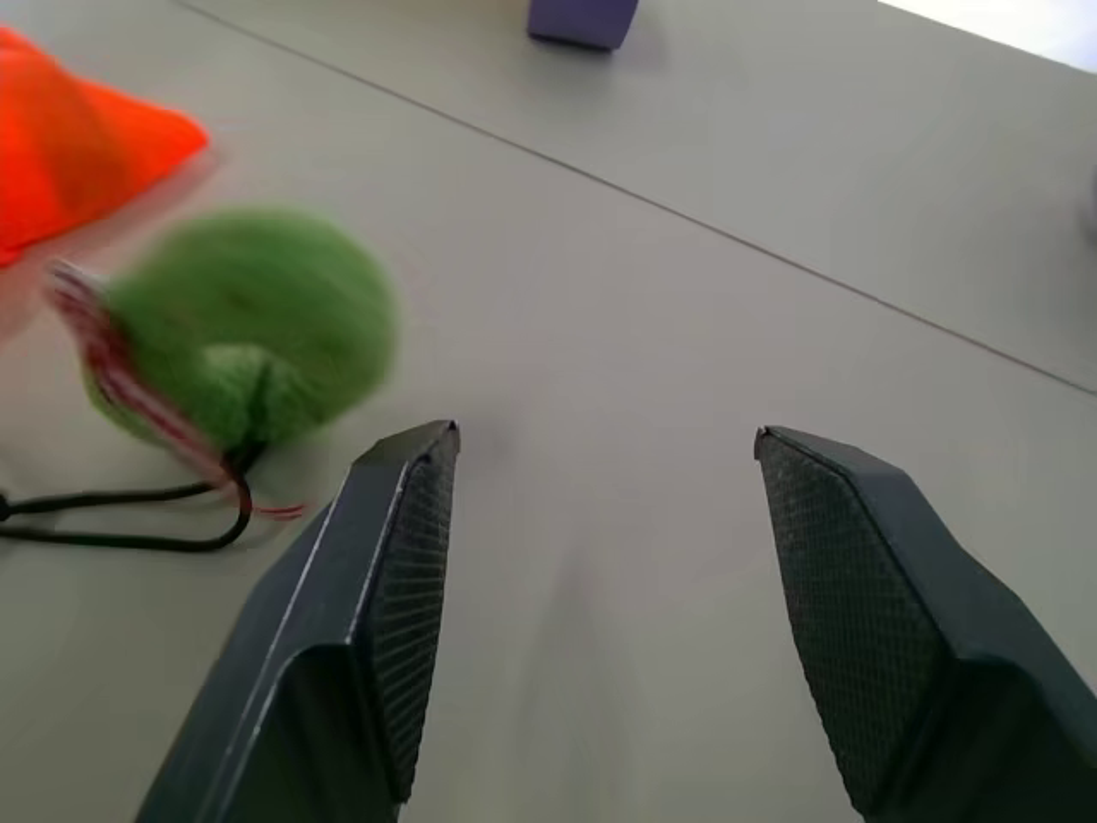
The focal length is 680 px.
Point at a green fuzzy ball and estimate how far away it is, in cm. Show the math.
Location: (257, 318)
Endpoints: (167, 398), (354, 242)
Span in the image = √((354 − 167)² + (398 − 242)²) = 244 px
Actual span ≈ 5.3 cm
Distance from the camera = focal length × actual span / span in the image = 680 × 5.3 / 244 = 14.8 cm
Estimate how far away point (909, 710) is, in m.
0.061
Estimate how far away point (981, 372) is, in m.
0.238
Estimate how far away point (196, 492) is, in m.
0.157
